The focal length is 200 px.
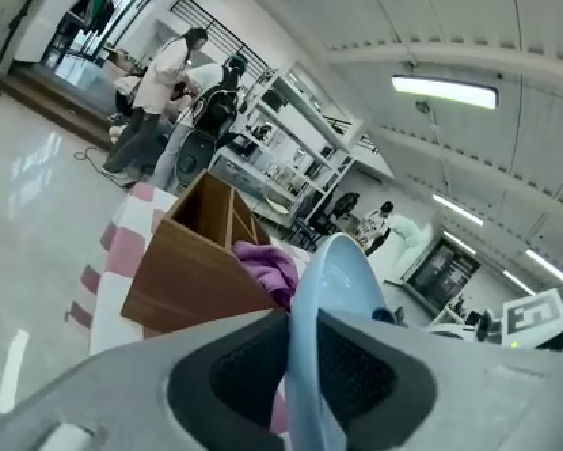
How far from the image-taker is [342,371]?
0.08 metres

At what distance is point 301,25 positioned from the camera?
2.19 metres

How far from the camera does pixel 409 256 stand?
4738 mm

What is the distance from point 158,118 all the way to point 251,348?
2026 millimetres

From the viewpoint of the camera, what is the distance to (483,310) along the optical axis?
3.30m

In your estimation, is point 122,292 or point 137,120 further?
point 137,120

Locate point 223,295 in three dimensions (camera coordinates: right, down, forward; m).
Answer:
(-0.050, 0.060, 0.171)

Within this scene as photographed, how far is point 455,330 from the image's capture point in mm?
181

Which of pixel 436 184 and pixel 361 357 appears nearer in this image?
pixel 361 357

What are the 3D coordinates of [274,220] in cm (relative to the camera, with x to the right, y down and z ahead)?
(-10.3, -7.0, 306.4)

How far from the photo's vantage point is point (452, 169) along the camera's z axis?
274.9 centimetres

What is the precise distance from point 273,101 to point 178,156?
4.974 feet

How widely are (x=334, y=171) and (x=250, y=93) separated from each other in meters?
1.83

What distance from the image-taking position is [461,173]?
2.63m

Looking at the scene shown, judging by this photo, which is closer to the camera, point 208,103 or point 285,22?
point 208,103

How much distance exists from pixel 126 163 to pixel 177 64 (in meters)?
0.96

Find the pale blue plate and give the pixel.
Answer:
(339,275)

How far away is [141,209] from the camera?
309 mm
